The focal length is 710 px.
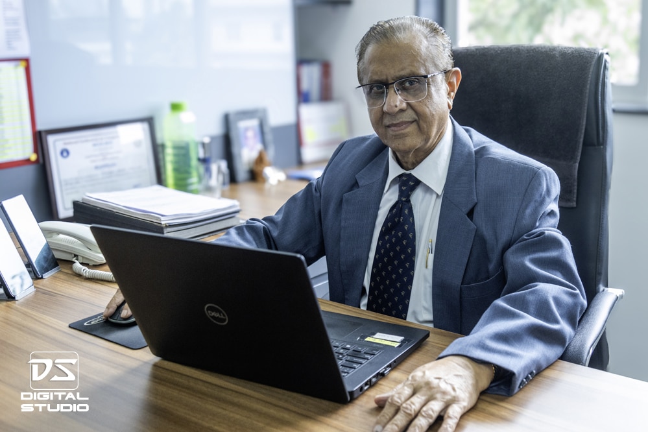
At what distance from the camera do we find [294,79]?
275cm

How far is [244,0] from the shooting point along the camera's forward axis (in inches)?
99.1

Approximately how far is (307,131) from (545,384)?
6.31 feet

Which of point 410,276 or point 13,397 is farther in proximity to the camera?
point 410,276

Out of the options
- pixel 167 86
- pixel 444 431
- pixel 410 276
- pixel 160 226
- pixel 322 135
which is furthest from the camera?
pixel 322 135

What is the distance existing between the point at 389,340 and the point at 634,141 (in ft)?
5.19

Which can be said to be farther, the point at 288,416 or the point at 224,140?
the point at 224,140

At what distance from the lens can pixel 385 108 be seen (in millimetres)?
1486

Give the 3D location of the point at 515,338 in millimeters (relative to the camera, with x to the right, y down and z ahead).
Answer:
(296, 190, 1094)

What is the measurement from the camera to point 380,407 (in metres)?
1.01

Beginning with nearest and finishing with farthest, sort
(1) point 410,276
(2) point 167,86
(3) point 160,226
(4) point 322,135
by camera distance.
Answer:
1. (1) point 410,276
2. (3) point 160,226
3. (2) point 167,86
4. (4) point 322,135

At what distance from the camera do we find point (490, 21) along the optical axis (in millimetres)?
2877

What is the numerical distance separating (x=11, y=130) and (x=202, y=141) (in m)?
0.63

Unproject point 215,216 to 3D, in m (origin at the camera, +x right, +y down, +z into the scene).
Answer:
(-0.29, 0.00, 1.89)

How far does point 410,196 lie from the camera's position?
4.98ft

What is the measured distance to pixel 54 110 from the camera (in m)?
2.07

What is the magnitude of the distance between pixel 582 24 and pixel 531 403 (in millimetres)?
2046

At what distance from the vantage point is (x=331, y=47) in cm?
300

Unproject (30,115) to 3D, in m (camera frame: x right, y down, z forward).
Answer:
(-0.84, -0.29, 2.01)

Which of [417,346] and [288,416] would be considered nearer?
[288,416]

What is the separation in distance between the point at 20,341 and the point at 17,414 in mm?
282

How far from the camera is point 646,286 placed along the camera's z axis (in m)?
2.42

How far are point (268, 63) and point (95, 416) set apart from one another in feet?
6.03
